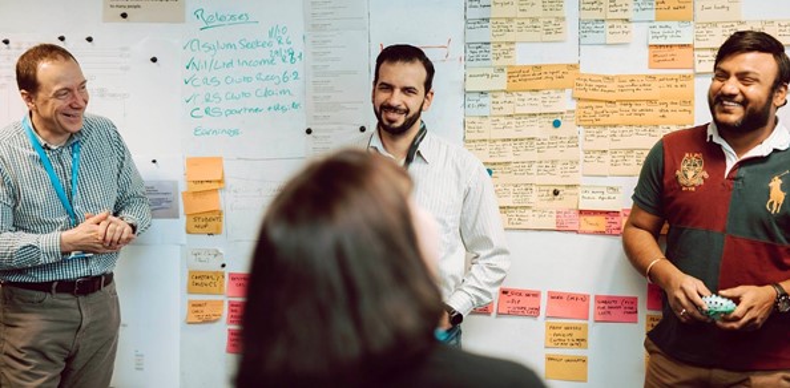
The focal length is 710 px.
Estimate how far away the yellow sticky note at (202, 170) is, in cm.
282.4
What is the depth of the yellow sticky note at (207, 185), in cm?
283.0
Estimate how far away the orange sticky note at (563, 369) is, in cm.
267.0
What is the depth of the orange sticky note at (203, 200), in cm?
283.6
